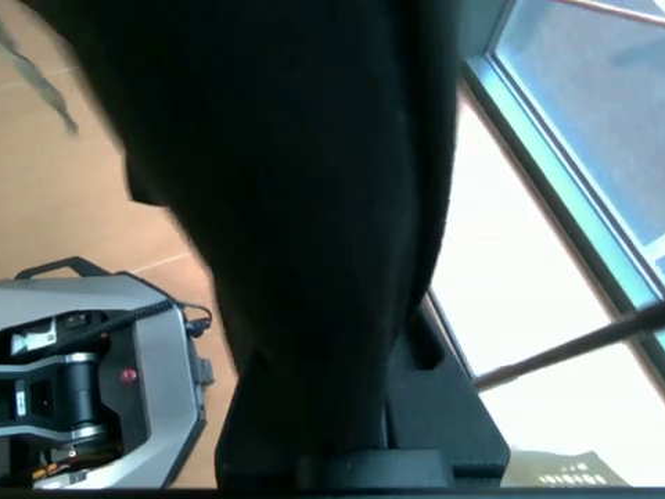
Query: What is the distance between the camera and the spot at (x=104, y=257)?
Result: 119.3 cm.
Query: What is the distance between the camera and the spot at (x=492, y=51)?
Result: 138.3 cm.
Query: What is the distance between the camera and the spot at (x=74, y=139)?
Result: 132.3 cm.
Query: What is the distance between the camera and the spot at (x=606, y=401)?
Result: 105.7 cm.
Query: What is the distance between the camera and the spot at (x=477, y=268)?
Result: 119.2 cm.
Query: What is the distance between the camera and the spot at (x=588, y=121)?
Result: 115.3 cm.
